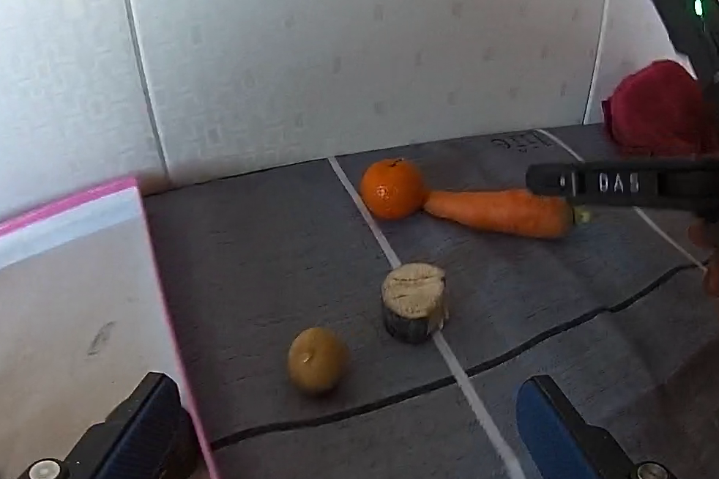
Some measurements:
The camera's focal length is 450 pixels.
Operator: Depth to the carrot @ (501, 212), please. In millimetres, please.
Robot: 258 millimetres
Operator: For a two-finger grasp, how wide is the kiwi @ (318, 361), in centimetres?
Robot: 2.8 centimetres
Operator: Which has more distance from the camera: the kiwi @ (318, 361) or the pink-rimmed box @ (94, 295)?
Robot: The pink-rimmed box
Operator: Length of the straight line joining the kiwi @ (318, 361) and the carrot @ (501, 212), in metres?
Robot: 0.145 metres
